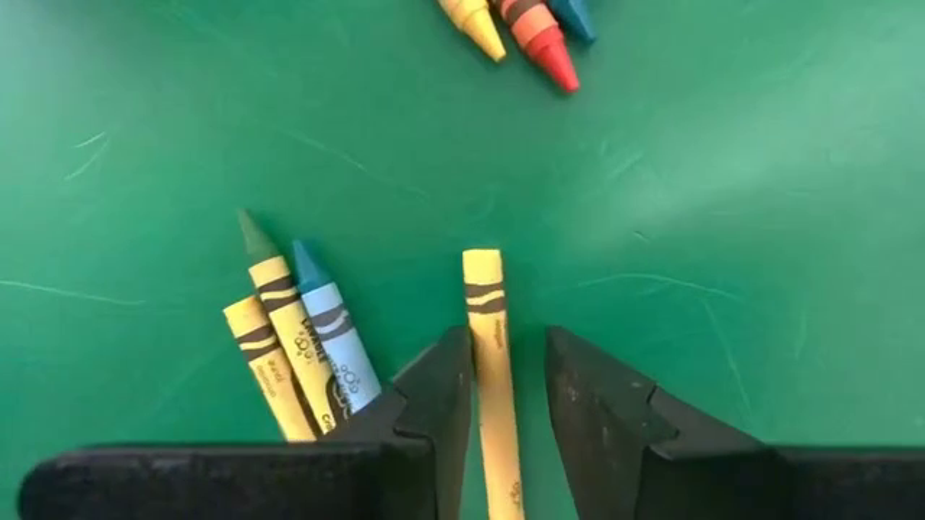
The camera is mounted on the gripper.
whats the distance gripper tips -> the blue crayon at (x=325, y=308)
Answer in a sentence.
The blue crayon at (x=325, y=308) sits 44 mm from the gripper's fingertips.
